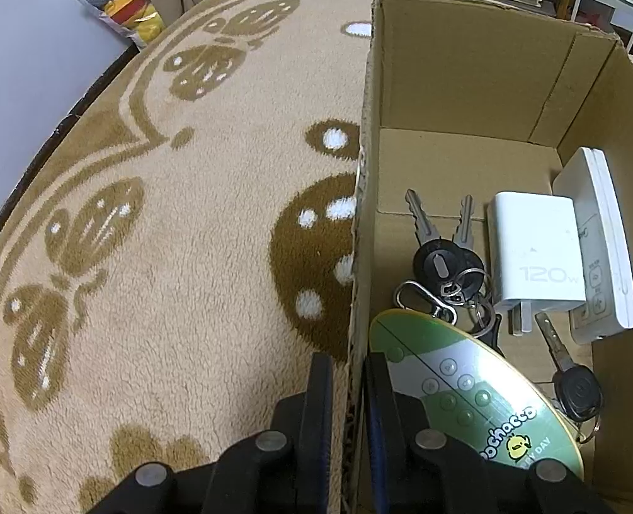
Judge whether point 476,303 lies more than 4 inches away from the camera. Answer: yes
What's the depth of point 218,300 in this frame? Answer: 8.9 inches
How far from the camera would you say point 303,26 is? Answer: 13.8 inches
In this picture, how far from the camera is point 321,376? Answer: 4.0 inches
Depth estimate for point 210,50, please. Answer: 14.4 inches
